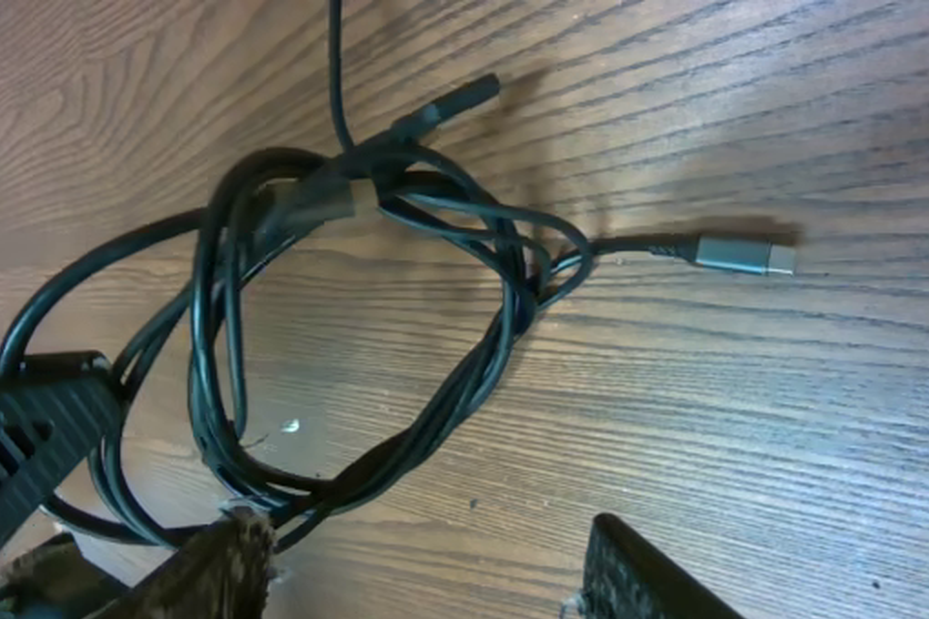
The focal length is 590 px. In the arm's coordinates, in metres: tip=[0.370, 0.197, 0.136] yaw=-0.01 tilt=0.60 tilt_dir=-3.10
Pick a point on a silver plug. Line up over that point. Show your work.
Silver plug: at (747, 255)
Going straight down, the gripper lands at: (674, 273)
Offset right in the picture ≈ 0.021 m
Offset up in the picture ≈ 0.012 m
Picture right, in the arm's axes = (cos(yaw), sin(yaw)) = (cos(-0.01), sin(-0.01)) = (1.000, -0.010)
Picture up, in the arm's axes = (-sin(yaw), cos(yaw)) = (0.010, 1.000)
Move = offset right × picture right + offset up × picture up = 0.021 × (1.000, -0.010) + 0.012 × (0.010, 1.000) = (0.021, 0.012) m
Goal = tip + move = (0.370, 0.197) + (0.021, 0.012) = (0.391, 0.209) m
Length of the move = √(0.021² + 0.012²) = 0.024 m
Lined up before the move (within 0.02 m)? 0.024 ≥ 0.02, so no
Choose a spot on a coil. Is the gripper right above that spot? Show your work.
Coil: at (485, 372)
Going straight down, the gripper lands at: (674, 273)
Offset right in the picture ≈ -0.060 m
Offset up in the picture ≈ -0.048 m
Picture right, in the arm's axes = (cos(yaw), sin(yaw)) = (cos(-0.01), sin(-0.01)) = (1.000, -0.010)
Picture up, in the arm's axes = (-sin(yaw), cos(yaw)) = (0.010, 1.000)
Move = offset right × picture right + offset up × picture up = -0.060 × (1.000, -0.010) + (-0.048) × (0.010, 1.000) = (-0.060, -0.047) m
Goal = tip + move = (0.370, 0.197) + (-0.060, -0.047) = (0.310, 0.150) m
Length of the move = √((-0.060)² + (-0.047)²) = 0.076 m
Lined up (within 0.02 m)? 0.076 ≥ 0.02, so no
